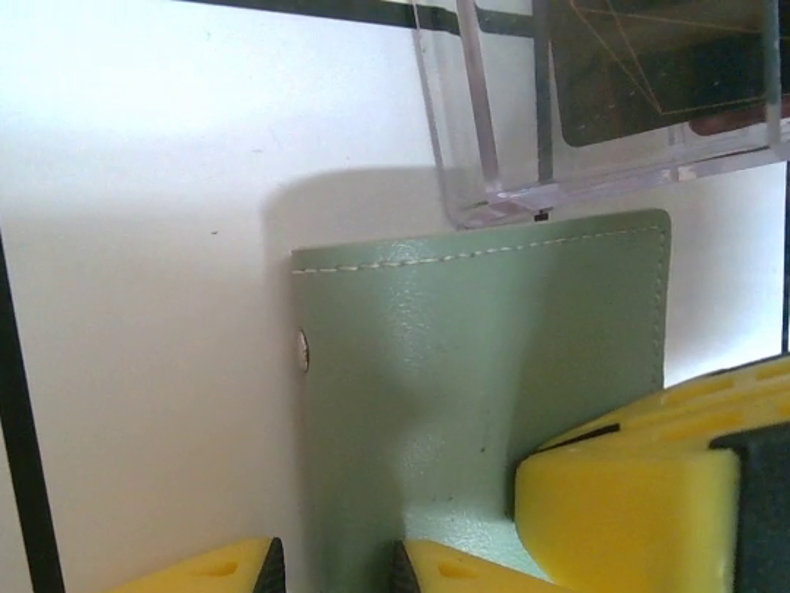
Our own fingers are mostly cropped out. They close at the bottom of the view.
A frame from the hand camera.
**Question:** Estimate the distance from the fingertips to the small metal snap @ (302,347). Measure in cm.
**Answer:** That's about 3.6 cm.

